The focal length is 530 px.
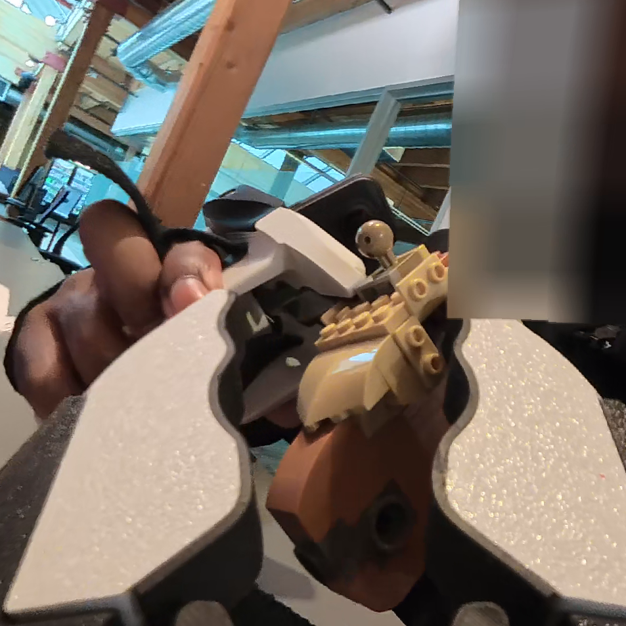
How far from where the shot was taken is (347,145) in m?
4.65

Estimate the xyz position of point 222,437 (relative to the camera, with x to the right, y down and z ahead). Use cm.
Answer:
(-1.4, 2.0, 8.3)

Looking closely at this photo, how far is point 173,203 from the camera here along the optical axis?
5.611 feet

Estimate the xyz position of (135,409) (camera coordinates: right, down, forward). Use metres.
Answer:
(-0.029, 0.017, 0.089)

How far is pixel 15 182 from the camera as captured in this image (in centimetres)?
524.1

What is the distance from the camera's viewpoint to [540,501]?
0.07 metres

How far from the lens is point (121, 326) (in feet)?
0.69

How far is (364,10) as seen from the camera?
3985 millimetres

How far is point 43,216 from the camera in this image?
439.5 centimetres

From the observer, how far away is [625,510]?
0.221 ft

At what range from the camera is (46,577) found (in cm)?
6.4
